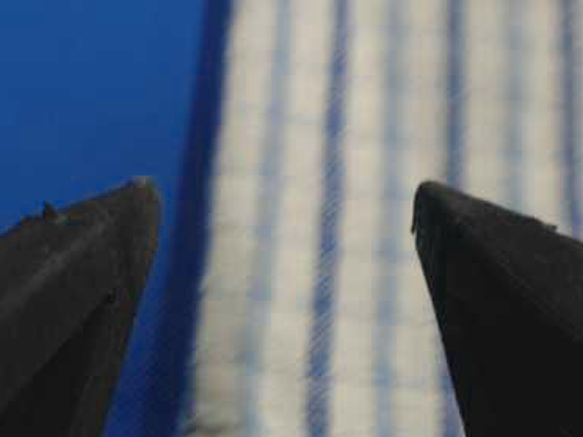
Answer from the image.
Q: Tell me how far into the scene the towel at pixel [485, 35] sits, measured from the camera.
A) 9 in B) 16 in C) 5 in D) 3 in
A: A
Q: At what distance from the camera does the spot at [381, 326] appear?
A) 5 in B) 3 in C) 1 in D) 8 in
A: D
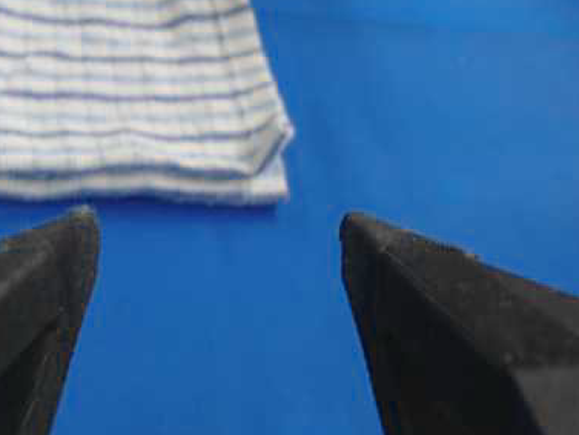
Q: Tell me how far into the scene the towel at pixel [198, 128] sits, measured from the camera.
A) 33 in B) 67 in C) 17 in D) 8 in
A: C
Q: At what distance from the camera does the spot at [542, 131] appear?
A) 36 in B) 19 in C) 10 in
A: B
